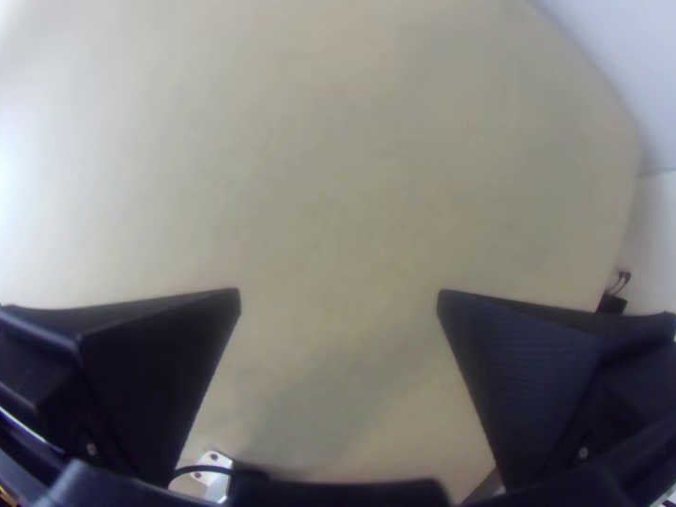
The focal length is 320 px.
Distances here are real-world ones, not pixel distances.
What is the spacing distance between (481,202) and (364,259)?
124 millimetres

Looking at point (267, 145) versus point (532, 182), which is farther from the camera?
point (532, 182)

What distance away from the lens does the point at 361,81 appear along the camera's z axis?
255 mm

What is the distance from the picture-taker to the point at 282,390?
0.863 ft

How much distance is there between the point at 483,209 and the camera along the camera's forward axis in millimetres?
280

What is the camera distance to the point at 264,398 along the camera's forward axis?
0.857 ft

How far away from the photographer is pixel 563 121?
0.957 ft

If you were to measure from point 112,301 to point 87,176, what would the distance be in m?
0.116

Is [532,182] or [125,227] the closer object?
[125,227]

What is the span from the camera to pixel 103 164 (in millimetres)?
226

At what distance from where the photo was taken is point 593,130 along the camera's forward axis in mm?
302

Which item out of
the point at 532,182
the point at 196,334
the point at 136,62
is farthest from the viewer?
the point at 532,182

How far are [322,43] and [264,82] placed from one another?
0.066m

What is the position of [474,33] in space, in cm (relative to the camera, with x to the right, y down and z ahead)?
(15.1, -23.6, 26.8)

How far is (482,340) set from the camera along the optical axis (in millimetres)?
82

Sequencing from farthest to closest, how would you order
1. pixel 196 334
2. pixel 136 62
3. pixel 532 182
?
pixel 532 182 > pixel 136 62 > pixel 196 334

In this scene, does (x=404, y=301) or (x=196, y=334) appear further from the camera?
(x=404, y=301)

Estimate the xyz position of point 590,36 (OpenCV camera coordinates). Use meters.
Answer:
(0.489, -0.396, 0.363)

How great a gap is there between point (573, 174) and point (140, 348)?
1.354ft

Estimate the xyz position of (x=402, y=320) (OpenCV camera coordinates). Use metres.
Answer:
(0.056, 0.059, 0.274)

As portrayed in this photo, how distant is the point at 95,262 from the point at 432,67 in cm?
36.7

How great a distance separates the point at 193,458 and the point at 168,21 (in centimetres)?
43.7

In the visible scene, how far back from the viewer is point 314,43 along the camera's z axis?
0.808 ft
